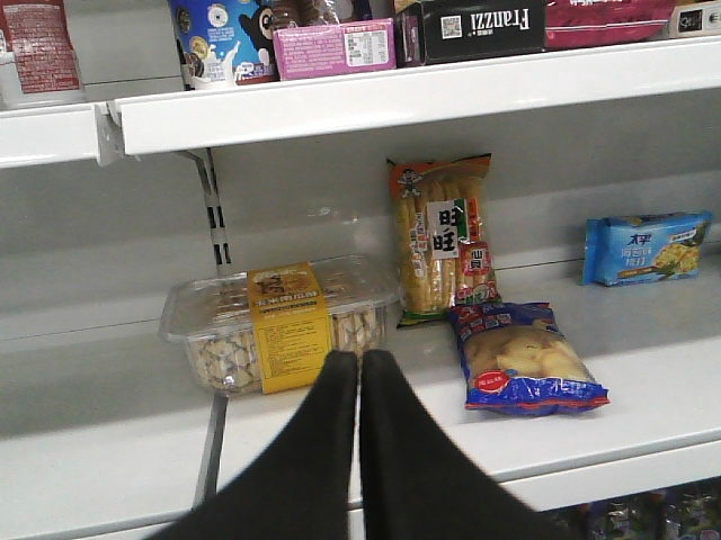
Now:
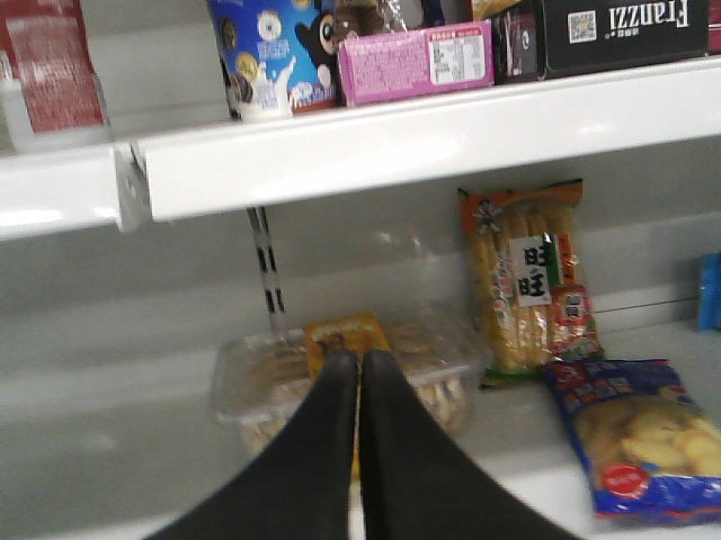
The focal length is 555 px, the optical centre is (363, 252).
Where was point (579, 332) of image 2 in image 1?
[481, 281]
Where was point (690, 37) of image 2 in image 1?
[529, 37]
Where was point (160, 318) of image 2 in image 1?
[118, 267]
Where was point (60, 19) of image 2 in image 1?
[46, 6]
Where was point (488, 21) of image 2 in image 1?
[390, 20]
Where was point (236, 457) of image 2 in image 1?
[186, 382]
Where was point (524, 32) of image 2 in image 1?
[412, 29]
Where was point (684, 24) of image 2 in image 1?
[525, 27]
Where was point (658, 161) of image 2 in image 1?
[554, 140]
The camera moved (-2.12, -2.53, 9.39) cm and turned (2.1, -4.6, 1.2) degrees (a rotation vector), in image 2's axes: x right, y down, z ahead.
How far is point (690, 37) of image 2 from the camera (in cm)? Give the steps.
Match in image 1: (529, 37)
Lens distortion: small
Corrected for the turn = (529, 37) rotated by (-2.1, 4.6, -1.2) degrees = (572, 51)
Shift in x = 572 - 690 = -118 px
Pixels from centre = 572 - 363 = 209 px
Depth = (focal length × move right - pixels from centre × move ahead) / shift = (555 × (-2.12) - 209 × 9.39) / (-118) = (-1176.6 - 1962.51) / (-118) = -3139.11 / (-118) = 26.6 cm
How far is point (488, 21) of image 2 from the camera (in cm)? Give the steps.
Match in image 1: (390, 20)
Lens distortion: small
Corrected for the turn = (390, 20) rotated by (-2.1, 4.6, -1.2) degrees = (430, 41)
Shift in x = 430 - 488 = -58 px
Pixels from centre = 430 - 363 = 67 px
Depth = (focal length × move right - pixels from centre × move ahead) / shift = (555 × (-2.12) - 67 × 9.39) / (-58) = (-1176.6 - 629.13) / (-58) = -1805.73 / (-58) = 31.1 cm
